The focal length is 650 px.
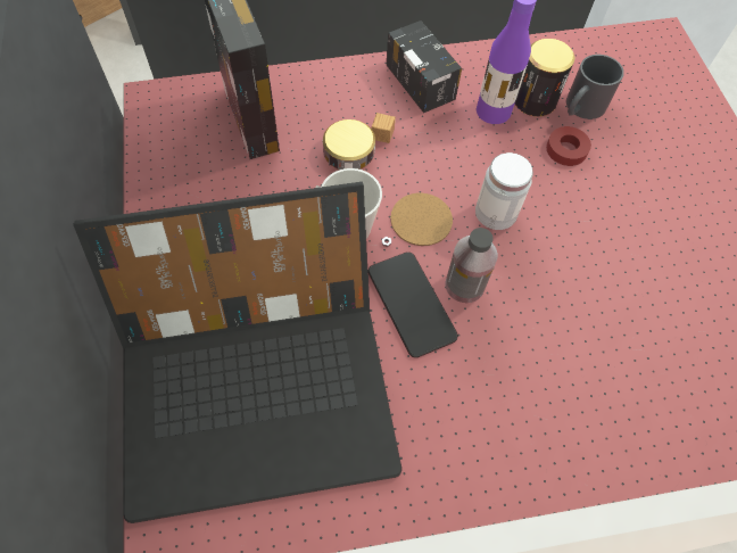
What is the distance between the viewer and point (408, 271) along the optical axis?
3.156 ft

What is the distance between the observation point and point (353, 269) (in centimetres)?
87.0

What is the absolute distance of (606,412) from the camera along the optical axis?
88.1 centimetres

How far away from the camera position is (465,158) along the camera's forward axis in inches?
42.28

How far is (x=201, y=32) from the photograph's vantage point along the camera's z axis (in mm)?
1420

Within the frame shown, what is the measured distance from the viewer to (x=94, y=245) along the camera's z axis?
30.42 inches

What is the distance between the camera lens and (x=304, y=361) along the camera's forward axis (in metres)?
0.886

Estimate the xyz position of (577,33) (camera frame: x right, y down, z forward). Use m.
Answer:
(0.387, -0.451, 1.220)

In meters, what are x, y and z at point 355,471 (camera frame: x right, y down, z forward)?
(-0.017, 0.243, 0.821)

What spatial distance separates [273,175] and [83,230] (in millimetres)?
359

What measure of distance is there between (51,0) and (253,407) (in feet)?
2.048

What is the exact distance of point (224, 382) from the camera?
86.9 centimetres

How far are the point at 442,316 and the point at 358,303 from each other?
121mm

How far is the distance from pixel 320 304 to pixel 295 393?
12.5 cm

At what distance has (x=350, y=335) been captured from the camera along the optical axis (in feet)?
2.977

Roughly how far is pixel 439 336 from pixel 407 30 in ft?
1.766

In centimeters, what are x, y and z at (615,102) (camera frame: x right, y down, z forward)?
(42.7, -30.0, 114.1)

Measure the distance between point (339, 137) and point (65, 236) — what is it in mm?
444
